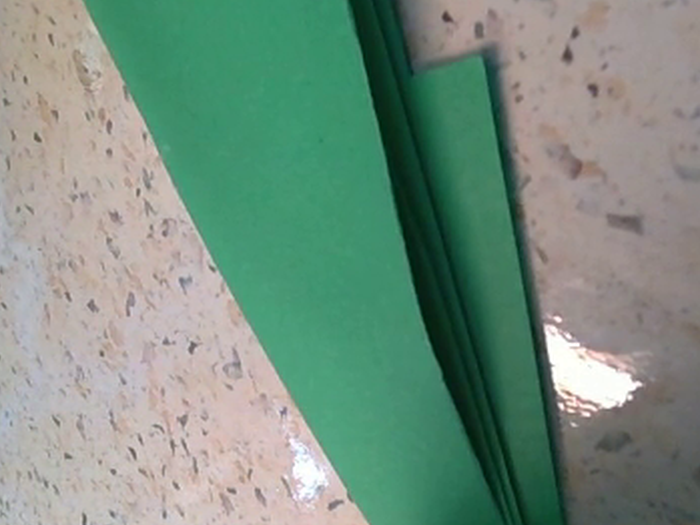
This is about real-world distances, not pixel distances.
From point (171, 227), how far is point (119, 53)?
2.4 cm

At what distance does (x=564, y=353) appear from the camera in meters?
0.07

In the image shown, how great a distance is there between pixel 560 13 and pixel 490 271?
2.3 cm

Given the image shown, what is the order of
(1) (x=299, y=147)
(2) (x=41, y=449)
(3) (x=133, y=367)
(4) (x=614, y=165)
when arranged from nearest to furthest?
1. (4) (x=614, y=165)
2. (1) (x=299, y=147)
3. (3) (x=133, y=367)
4. (2) (x=41, y=449)

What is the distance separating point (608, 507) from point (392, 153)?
0.04 metres

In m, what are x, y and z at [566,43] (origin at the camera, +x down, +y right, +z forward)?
(-0.018, 0.018, 0.065)

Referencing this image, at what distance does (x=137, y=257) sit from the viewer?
12.5cm

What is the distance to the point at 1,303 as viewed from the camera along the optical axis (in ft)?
0.56

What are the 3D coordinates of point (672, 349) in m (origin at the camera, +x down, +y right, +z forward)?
(0.007, 0.027, 0.063)

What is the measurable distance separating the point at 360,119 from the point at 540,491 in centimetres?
4.1

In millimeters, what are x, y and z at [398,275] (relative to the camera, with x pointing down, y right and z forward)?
(1, 5, 82)

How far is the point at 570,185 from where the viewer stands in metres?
0.07

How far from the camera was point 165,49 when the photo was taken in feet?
0.34

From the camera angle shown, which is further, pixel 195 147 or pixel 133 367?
pixel 133 367

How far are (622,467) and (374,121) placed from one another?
0.04 meters

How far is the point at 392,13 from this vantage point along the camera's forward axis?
0.08m

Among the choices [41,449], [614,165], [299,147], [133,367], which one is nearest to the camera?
[614,165]

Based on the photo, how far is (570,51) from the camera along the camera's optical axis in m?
0.07

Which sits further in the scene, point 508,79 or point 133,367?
point 133,367

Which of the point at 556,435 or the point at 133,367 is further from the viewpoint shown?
the point at 133,367

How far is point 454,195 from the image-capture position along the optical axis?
0.07 meters

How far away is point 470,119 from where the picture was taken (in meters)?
0.07

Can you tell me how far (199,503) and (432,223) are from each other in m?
0.07
